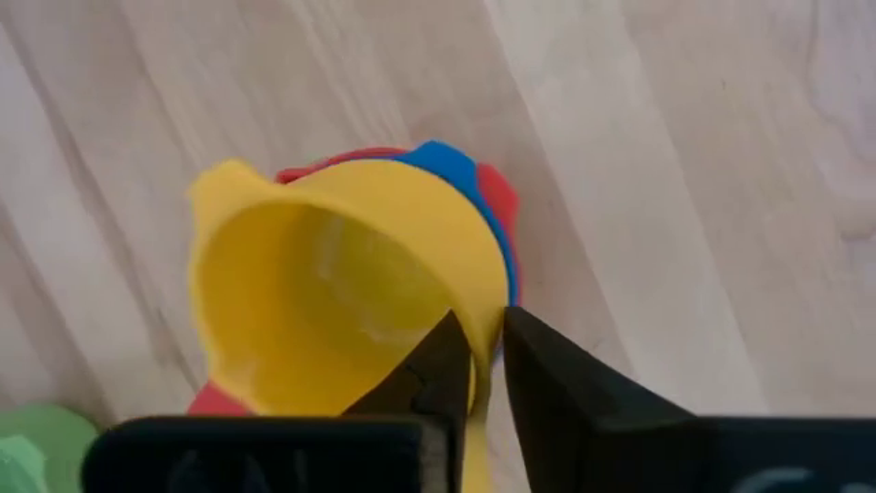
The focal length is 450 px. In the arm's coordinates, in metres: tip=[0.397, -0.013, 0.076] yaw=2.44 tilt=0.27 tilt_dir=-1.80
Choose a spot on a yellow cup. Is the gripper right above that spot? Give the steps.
Yellow cup: at (336, 296)
Where the gripper would land: (488, 272)
Error right in the picture ≈ -0.049 m
Error up in the picture ≈ -0.001 m
Picture right, in the arm's axes = (cos(yaw), sin(yaw)) = (cos(2.44), sin(2.44)) = (-0.764, 0.645)
Picture up, in the arm's axes = (-sin(yaw), cos(yaw)) = (-0.645, -0.764)
Move = error right × picture right + error up × picture up = -0.049 × (-0.764, 0.645) + (-0.001) × (-0.645, -0.764) = (0.038, -0.031) m
Target = tip + move = (0.397, -0.013) + (0.038, -0.031) = (0.435, -0.044) m
Distance to move = √(0.038² + (-0.031)²) = 0.049 m
Lined up (within 0.02 m)? 0.049 ≥ 0.02, so no
